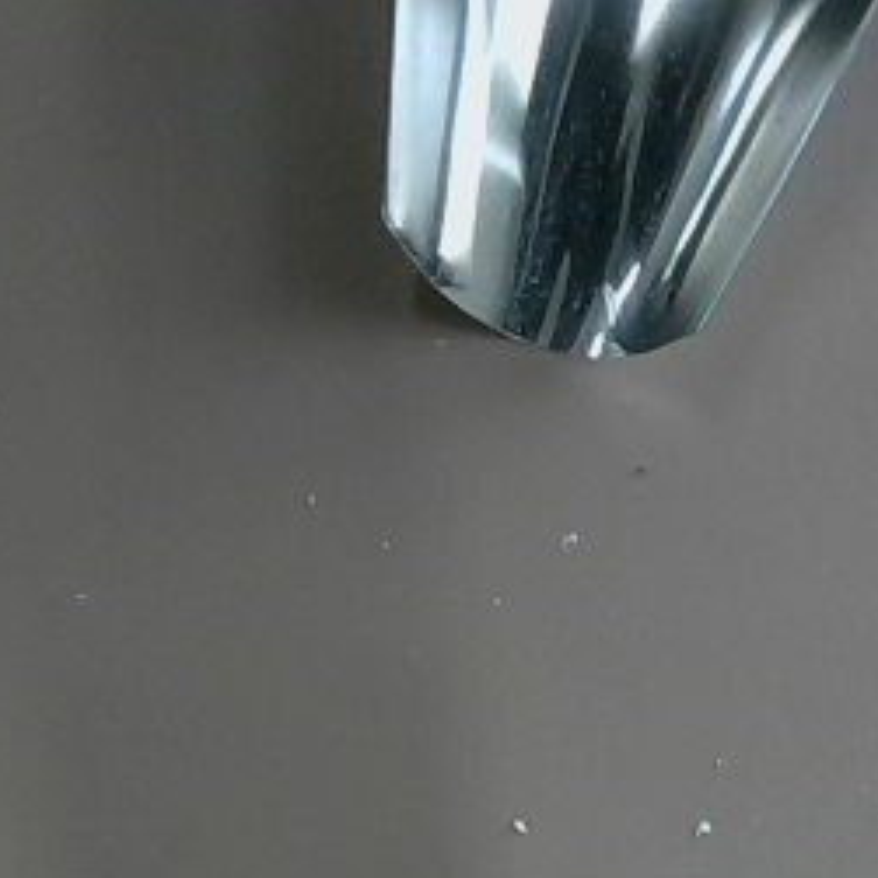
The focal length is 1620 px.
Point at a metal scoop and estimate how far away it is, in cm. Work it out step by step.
Location: (645, 33)
Edge pixels: (394, 12), (855, 45)
Size in the image = sqrt((855 - 394)**2 + (45 - 12)**2) = 462 px
True size ~ 9.0 cm
Distance from the camera = focal length * true size / size in the image = 1620 * 9.0 / 462 = 31.6 cm
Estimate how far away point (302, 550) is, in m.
0.347
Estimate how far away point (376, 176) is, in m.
0.343
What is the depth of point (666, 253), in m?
0.325
